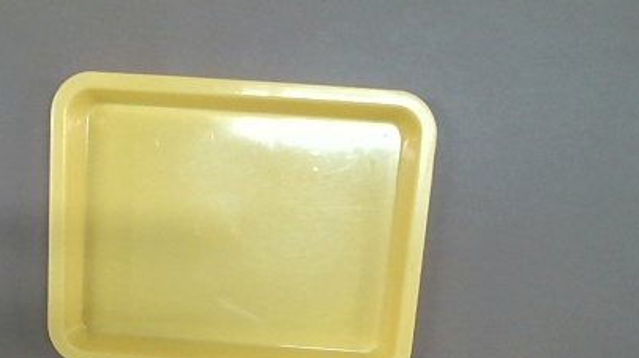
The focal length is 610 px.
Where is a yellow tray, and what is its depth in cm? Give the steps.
Position in the image: (240, 226)
Opposite edges: (50, 216), (425, 241)
Apparent size = sqrt((425 - 50)^2 + (241 - 216)^2) = 376 px
Physical size ≈ 33.2 cm
Depth = focal length * physical size / apparent size = 610 * 33.2 / 376 = 53.9 cm
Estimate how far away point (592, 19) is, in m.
0.520
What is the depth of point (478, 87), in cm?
53.4
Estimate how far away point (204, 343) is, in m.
0.583
